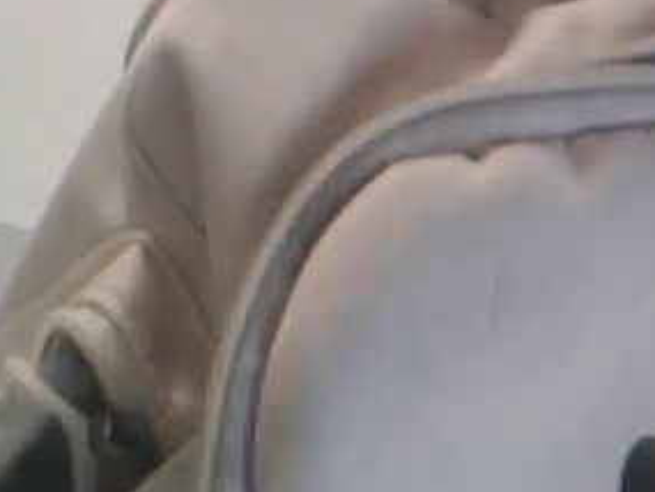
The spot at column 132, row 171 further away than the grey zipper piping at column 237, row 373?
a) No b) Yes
b)
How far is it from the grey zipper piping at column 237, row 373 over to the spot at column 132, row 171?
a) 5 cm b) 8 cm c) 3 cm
a)
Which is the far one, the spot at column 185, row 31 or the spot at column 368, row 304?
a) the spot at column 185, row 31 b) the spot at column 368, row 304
a)
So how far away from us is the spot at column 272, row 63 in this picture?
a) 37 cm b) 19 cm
b)
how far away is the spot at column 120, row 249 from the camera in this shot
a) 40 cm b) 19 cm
b)
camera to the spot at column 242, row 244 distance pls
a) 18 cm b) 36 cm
a)
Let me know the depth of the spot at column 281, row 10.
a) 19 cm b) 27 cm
a)
